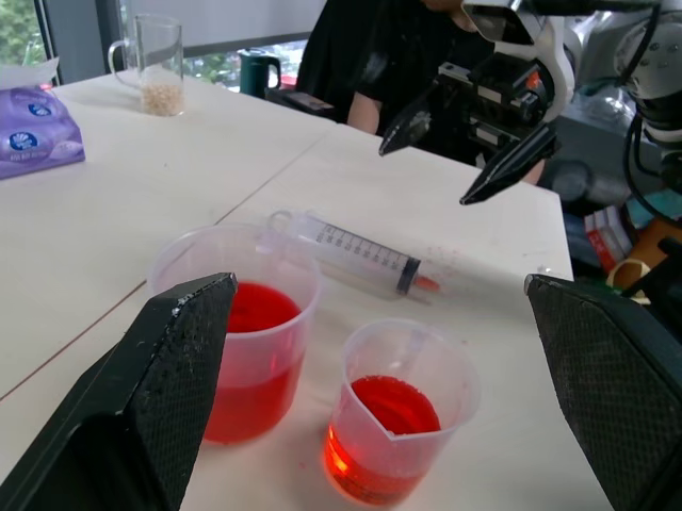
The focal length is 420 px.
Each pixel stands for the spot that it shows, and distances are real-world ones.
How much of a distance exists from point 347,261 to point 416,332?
159 mm

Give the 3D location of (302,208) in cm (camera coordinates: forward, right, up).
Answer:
(47.7, -4.6, 5.7)

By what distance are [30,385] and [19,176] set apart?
0.865ft

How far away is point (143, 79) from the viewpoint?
577mm

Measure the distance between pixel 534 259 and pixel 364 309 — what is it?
242mm

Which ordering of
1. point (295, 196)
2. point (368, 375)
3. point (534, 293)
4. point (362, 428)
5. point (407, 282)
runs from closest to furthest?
point (534, 293) < point (362, 428) < point (368, 375) < point (407, 282) < point (295, 196)

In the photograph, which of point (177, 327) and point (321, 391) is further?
point (321, 391)

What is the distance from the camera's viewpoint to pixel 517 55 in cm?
27.4

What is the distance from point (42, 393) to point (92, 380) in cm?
25.6

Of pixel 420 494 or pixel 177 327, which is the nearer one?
pixel 177 327

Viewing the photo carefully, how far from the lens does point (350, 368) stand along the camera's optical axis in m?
0.254

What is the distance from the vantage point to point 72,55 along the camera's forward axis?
0.867 m

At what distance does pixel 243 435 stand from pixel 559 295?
222 millimetres

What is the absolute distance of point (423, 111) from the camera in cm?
30.5

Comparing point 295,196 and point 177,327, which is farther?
point 295,196

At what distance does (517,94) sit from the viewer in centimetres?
26.4

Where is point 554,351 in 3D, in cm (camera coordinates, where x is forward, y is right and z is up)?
(8.8, 4.5, -2.0)

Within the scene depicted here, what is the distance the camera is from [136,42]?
557mm

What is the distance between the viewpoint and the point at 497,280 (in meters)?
0.443

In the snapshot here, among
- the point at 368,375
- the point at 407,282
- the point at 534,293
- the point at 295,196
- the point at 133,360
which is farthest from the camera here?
the point at 295,196

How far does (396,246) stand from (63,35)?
870mm

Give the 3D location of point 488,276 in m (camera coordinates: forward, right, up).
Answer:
(0.447, 0.155, -0.020)

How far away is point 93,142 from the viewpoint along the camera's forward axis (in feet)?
1.641
